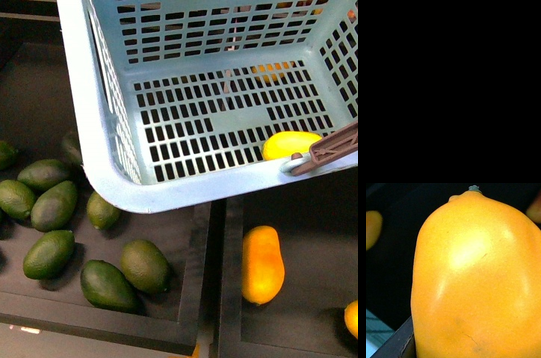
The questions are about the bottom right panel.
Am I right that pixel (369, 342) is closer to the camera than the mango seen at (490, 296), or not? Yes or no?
no
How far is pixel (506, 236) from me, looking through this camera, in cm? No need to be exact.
7 cm
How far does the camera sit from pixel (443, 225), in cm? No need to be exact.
7 cm
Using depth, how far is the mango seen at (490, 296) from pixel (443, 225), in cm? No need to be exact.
3 cm
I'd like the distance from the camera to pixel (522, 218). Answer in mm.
76 mm
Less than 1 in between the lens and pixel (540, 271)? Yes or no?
no
